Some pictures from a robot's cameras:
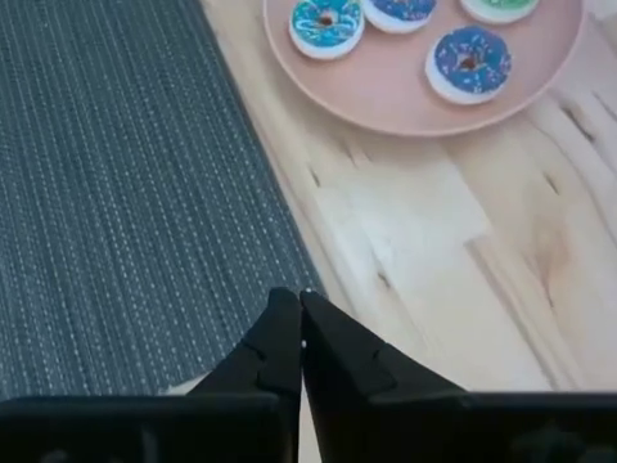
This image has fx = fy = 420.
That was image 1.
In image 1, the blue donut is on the right.
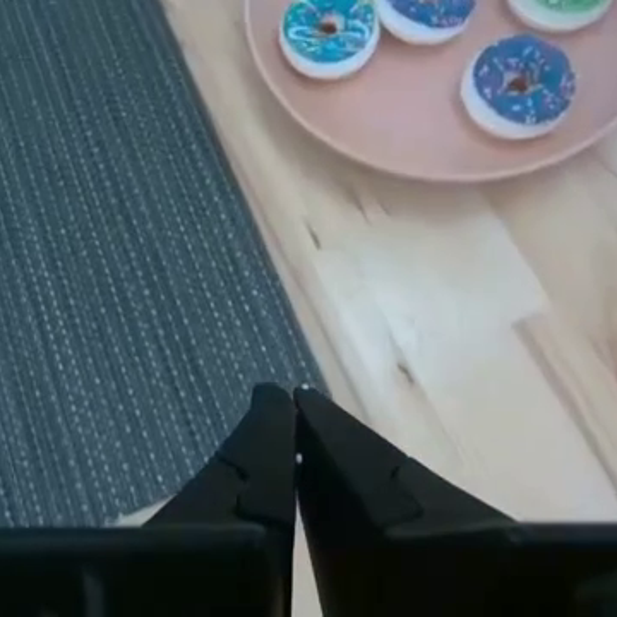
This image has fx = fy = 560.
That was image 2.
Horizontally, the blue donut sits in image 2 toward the right.
